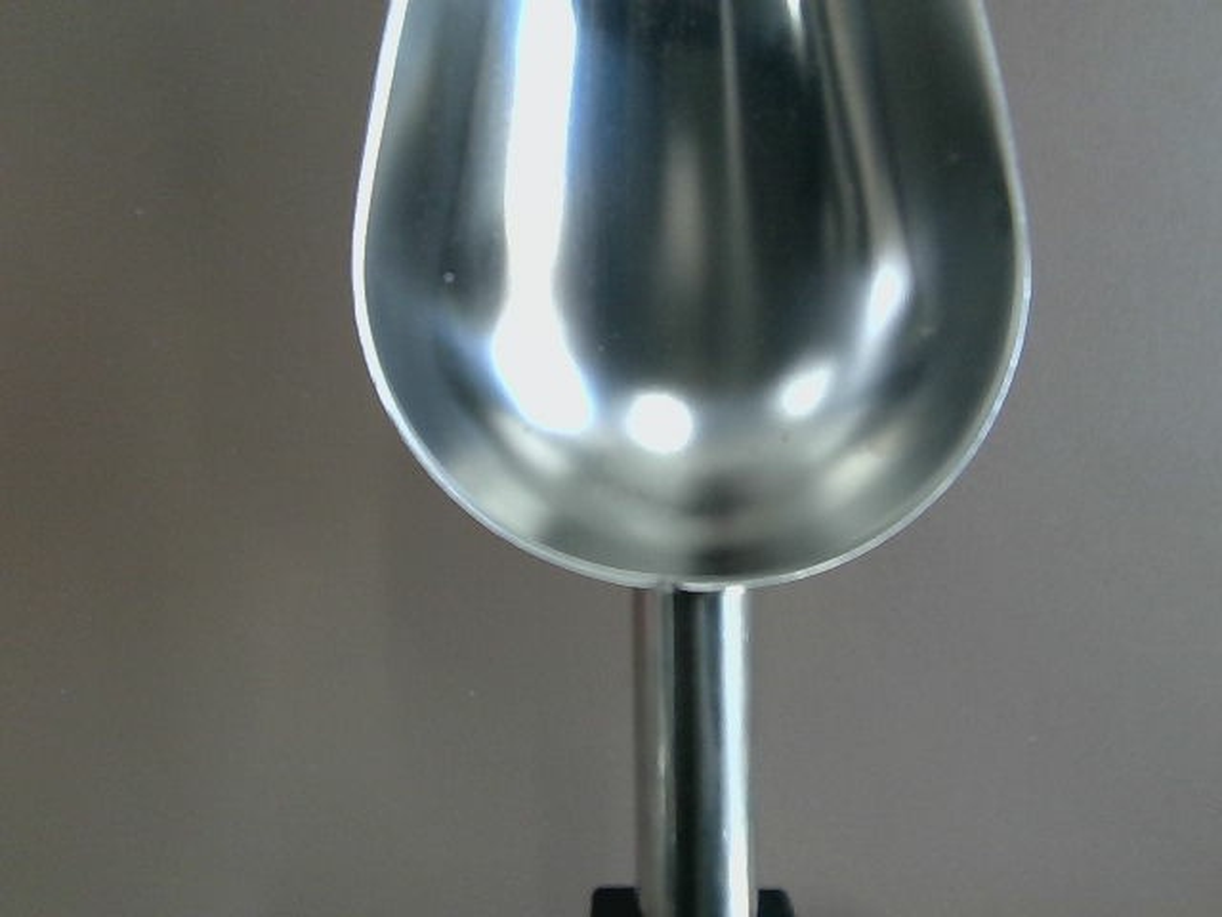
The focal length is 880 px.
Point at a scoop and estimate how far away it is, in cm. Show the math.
Pixel: (694, 276)
Edge pixels: (419, 458), (969, 458)
Apparent size = 969 - 419 = 550 px
True size ~ 7.7 cm
Distance from the camera = focal length * true size / apparent size = 880 * 7.7 / 550 = 12.3 cm
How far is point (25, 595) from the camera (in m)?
0.220
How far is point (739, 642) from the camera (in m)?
0.129
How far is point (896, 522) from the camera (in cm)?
12.4
